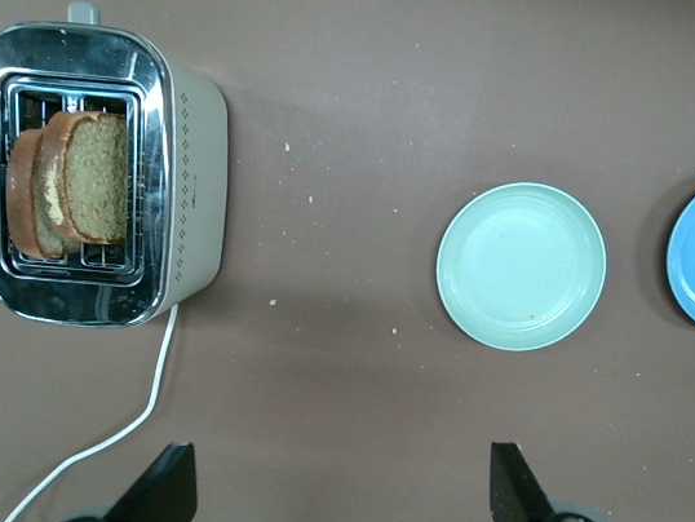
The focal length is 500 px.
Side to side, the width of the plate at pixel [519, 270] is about 20 cm.
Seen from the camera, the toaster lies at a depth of 39 cm.
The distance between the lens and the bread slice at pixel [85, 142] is 38 cm.
